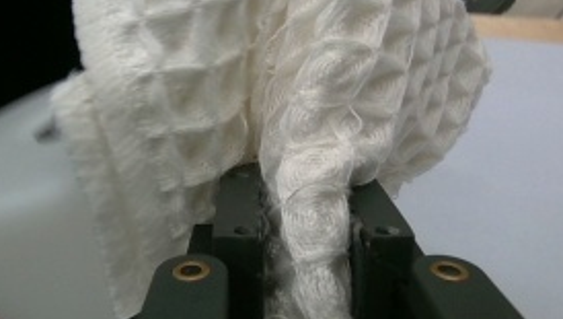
Q1. How much more depth does the point at <430, 75> have than the point at <136, 245> in cm? Leave out the unit.
A1. 2.1

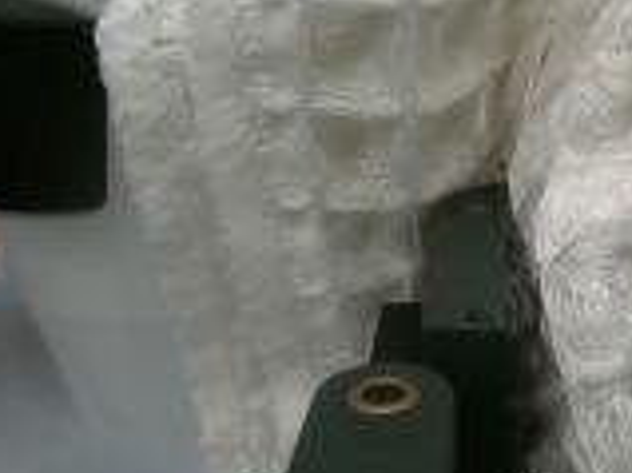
Q2. How much more depth does the point at <236, 323> have than the point at <534, 184> in cm? Leave out the unit.
A2. 2.4

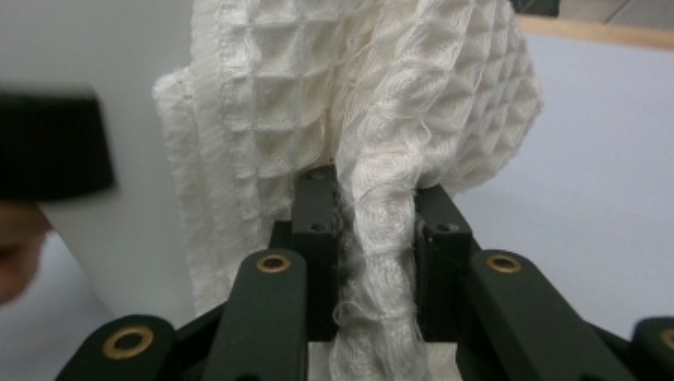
Q3. How much more depth does the cloth at <358, 115> have than the point at <182, 356> in cm? Leave out the unit.
A3. 2.9

